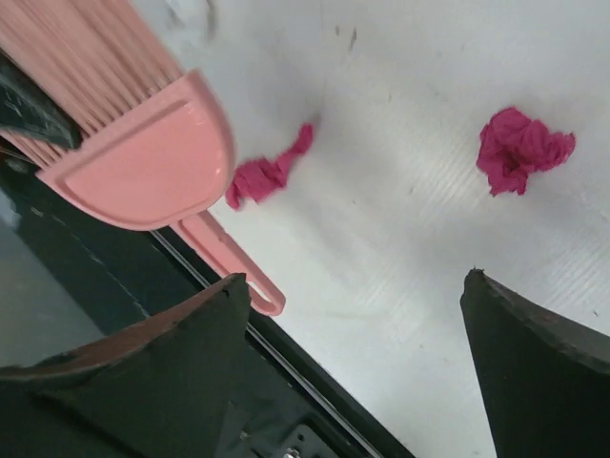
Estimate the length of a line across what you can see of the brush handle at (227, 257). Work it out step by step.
True span: about 7.8 cm
Edges: (187, 217), (281, 311)
Apparent span = sqrt((281 - 187)^2 + (311 - 217)^2) = 133 px
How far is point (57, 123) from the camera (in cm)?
17.8
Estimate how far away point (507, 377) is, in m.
0.10
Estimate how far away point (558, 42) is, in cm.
27.4
